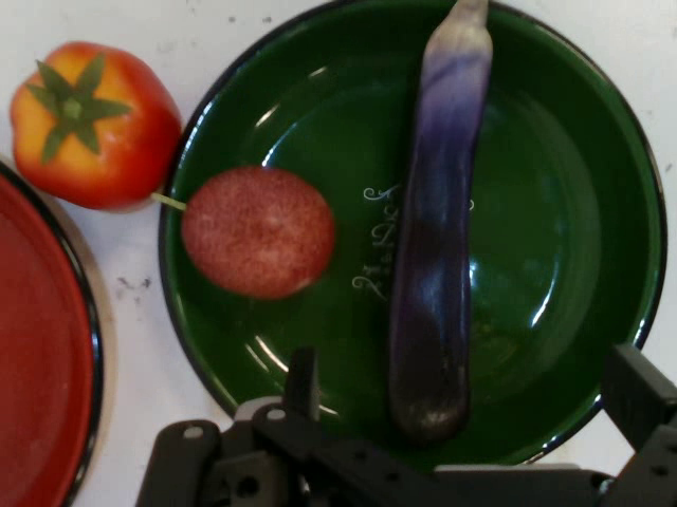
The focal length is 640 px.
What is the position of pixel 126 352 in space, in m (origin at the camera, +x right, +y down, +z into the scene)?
(-0.108, 0.051, 0.326)

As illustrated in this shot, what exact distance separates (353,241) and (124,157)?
11.4cm

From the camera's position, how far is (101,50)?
0.28 m

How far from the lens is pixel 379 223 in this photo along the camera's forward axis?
1.044ft

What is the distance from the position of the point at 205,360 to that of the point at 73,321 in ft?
0.22

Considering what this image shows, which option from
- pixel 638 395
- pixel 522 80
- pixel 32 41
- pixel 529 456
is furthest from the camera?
pixel 32 41

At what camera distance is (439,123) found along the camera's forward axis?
28.1 centimetres

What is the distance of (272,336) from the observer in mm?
320

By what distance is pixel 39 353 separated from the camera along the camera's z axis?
0.33 metres

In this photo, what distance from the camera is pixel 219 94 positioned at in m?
0.29

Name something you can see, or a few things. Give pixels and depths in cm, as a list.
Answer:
- red plate (43, 371): 32.5 cm
- round speckled red fruit (257, 231): 26.4 cm

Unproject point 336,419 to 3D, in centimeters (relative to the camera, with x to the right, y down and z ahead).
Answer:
(-0.1, 8.2, 31.5)

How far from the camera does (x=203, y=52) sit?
0.33m

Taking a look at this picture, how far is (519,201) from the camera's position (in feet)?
1.03

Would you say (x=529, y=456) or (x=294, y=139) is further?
(x=294, y=139)

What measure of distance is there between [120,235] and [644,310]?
0.827 feet

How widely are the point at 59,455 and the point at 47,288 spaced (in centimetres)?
8.2

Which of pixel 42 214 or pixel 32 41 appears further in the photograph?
pixel 32 41
